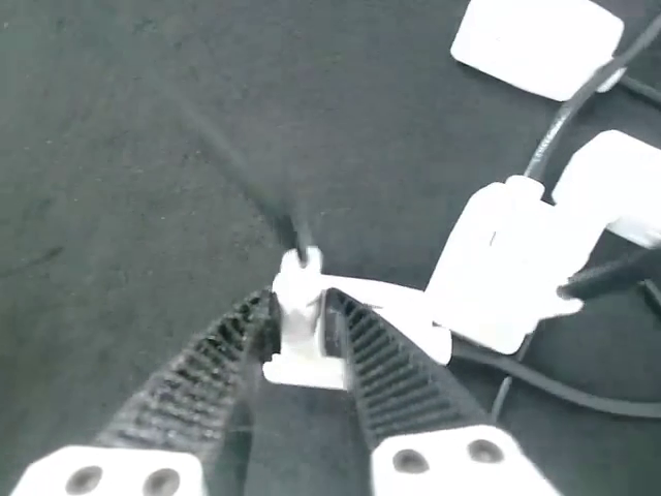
Find the depth of the small white plug at (301, 341).
a. 26.0 centimeters
b. 94.7 centimeters
c. 13.6 centimeters
d. 49.6 centimeters
Answer: c. 13.6 centimeters
From where the camera sits, does the spot at (88, 381) lie nearer than the larger white block at (510, 264)?
a. Yes
b. No
Answer: b. No
Give me the direct distance from the small white plug at (301, 341) to the spot at (323, 243).
a. 4.7 centimeters
b. 9.8 centimeters
Answer: a. 4.7 centimeters
Does the spot at (102, 311) fall at a range of less than 8 centimeters from the camera?
a. Yes
b. No
Answer: b. No
